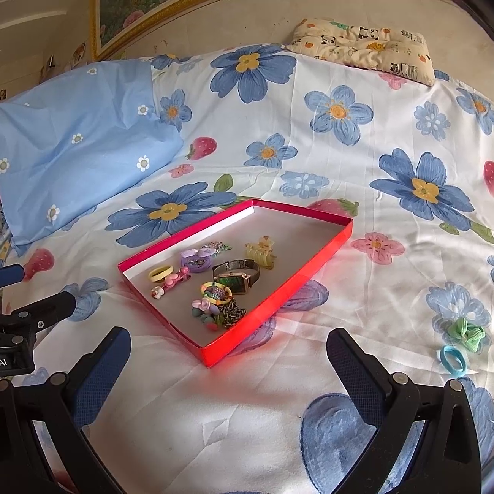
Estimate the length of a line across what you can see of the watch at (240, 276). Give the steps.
Real size ≈ 5.2 cm
Endpoints: (214, 279), (259, 275)
Apparent size = √((259 - 214)² + (279 - 275)²) = 45 px
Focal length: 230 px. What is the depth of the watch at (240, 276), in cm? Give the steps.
Distance = focal length · real size / apparent size = 230 · 5.2 / 45 = 26.6 cm
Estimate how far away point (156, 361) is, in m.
0.178
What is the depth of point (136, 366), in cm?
17.1
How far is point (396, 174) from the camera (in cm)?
43.8
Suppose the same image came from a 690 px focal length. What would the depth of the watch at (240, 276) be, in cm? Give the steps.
Distance = focal length · real size / apparent size = 690 · 5.2 / 45 = 79.7 cm
